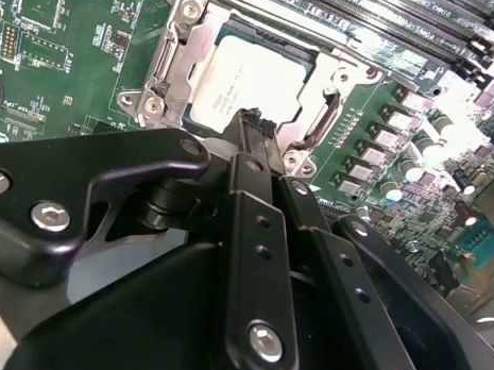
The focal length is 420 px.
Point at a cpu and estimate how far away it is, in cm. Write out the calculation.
Position in the image: (244, 81)
Edges: (200, 73), (297, 110)
Span in the image = √((297 − 200)² + (110 − 73)²) = 104 px
Physical span ≈ 4.5 cm
Distance = focal length × physical span / span in the image = 420 × 4.5 / 104 = 18.2 cm
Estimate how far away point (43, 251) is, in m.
0.068
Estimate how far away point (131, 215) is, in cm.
11.2
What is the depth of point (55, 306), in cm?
7.0
